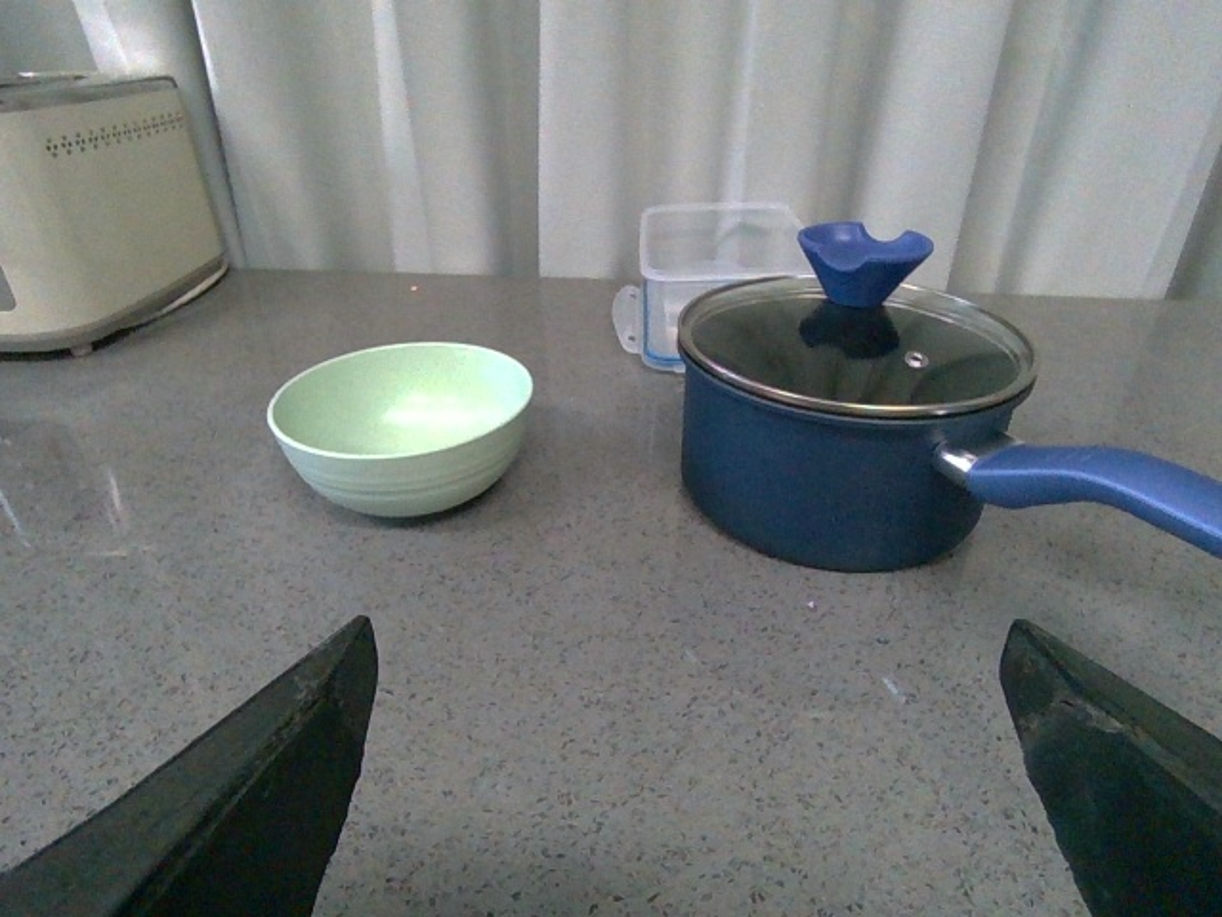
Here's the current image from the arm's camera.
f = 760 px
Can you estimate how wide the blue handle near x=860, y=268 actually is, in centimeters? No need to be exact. Something like 5 cm.
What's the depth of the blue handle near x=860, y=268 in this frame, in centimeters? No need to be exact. Roughly 33 cm.
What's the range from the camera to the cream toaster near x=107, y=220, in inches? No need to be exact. Roughly 23 in from the viewpoint.
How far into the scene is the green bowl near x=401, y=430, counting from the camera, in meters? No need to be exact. The depth is 0.44 m.
